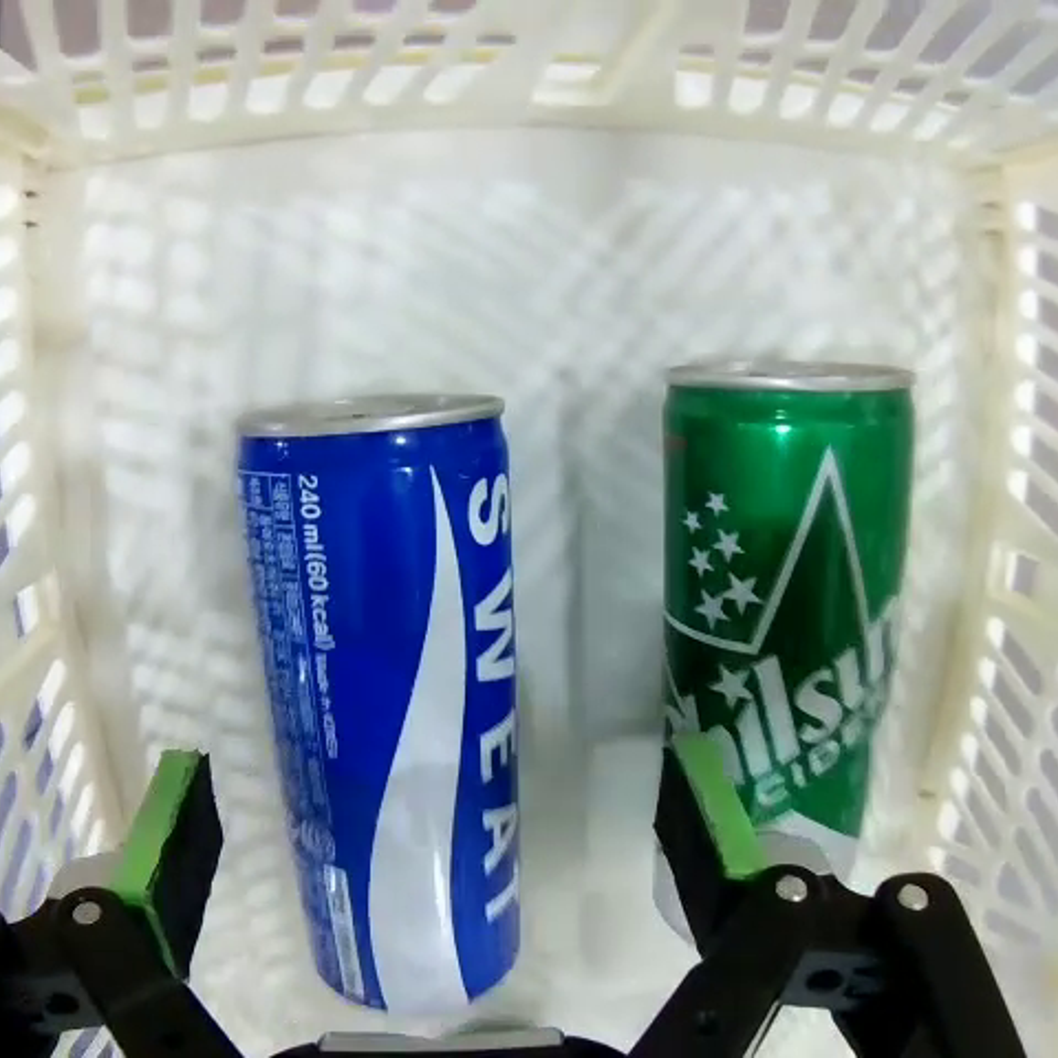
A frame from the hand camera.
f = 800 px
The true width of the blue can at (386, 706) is 1.8 inches.
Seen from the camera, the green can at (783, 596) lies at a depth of 5.4 inches.
